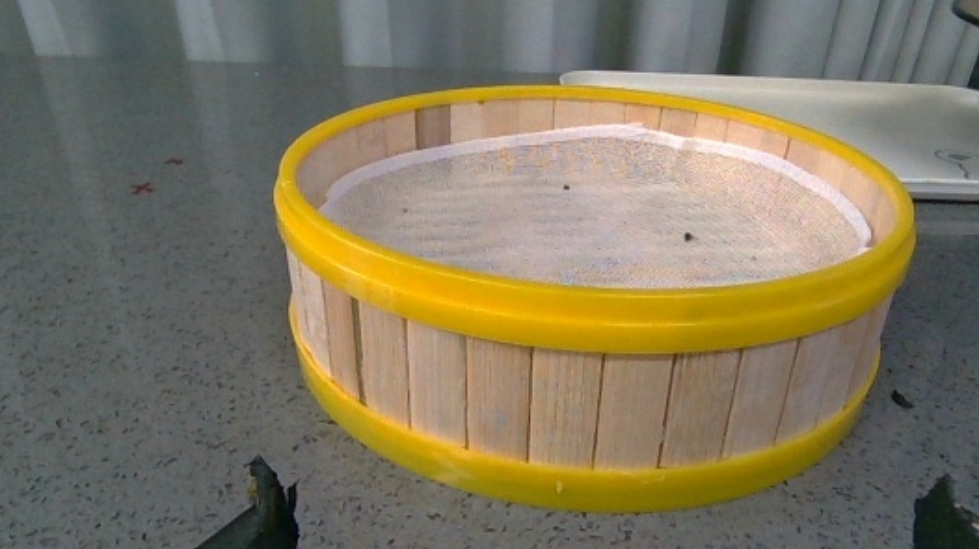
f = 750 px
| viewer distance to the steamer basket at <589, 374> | 7 inches. |
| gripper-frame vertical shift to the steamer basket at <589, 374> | 1 inch down. |
